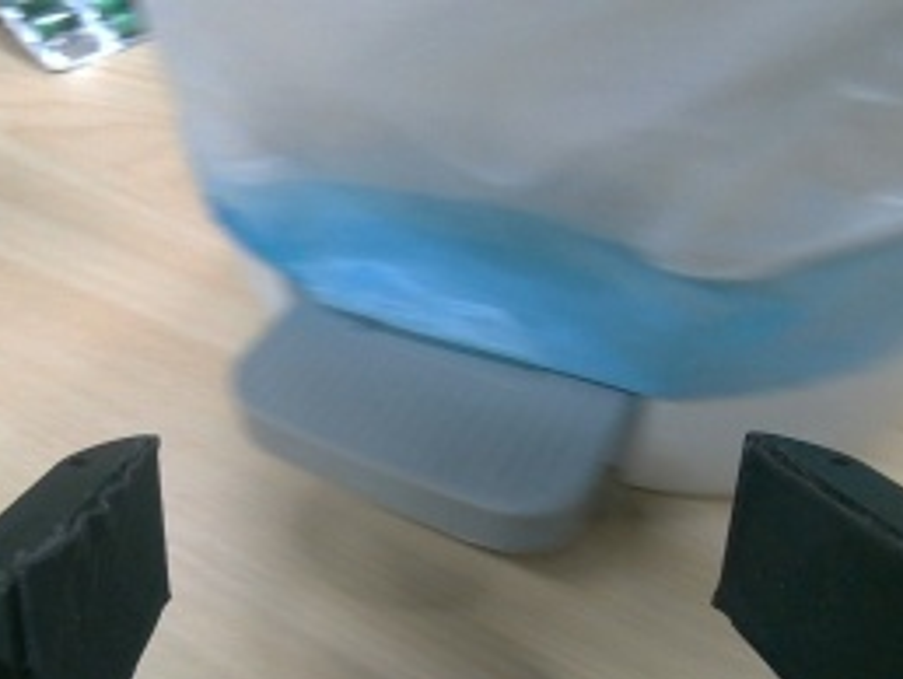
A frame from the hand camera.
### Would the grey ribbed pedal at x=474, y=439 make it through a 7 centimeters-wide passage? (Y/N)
Y

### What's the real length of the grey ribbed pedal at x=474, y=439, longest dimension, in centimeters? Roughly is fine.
6 centimeters

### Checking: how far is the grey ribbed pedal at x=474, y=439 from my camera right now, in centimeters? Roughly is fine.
13 centimeters

